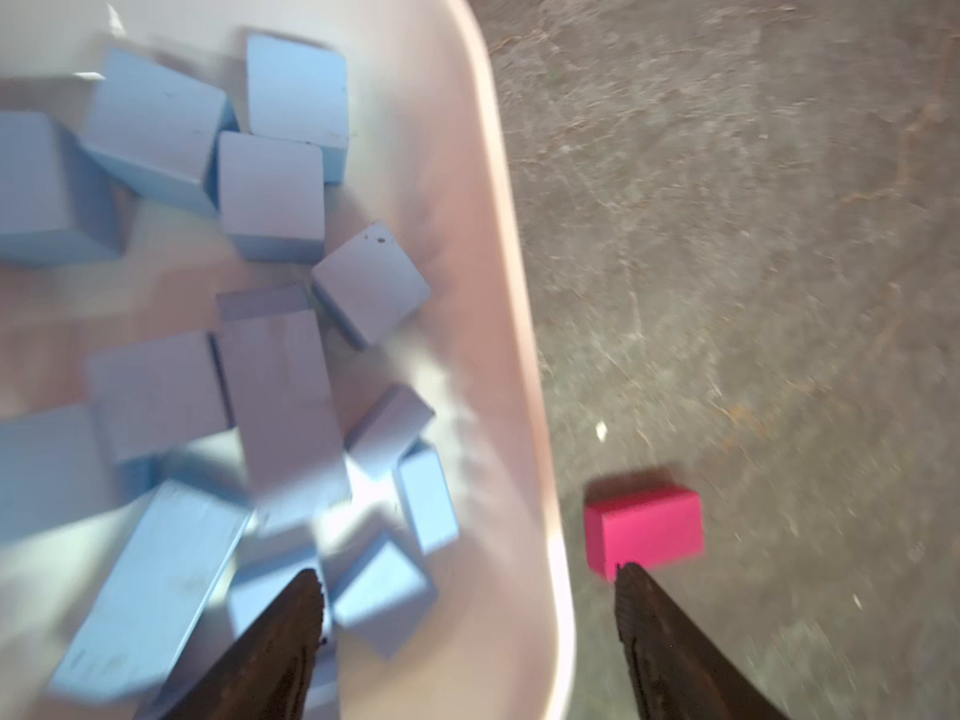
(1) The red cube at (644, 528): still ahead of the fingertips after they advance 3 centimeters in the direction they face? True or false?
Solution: True.
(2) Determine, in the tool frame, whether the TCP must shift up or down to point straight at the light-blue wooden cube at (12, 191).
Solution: Up.
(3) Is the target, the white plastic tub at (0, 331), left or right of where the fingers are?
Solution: Left.
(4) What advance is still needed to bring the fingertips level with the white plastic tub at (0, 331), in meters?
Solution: 0.055 meters.
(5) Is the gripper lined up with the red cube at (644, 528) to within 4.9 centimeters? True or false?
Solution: False.
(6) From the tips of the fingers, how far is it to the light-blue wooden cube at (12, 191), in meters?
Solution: 0.151 meters.
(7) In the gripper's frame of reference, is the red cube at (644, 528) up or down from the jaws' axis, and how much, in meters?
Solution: Down: 0.068 meters.
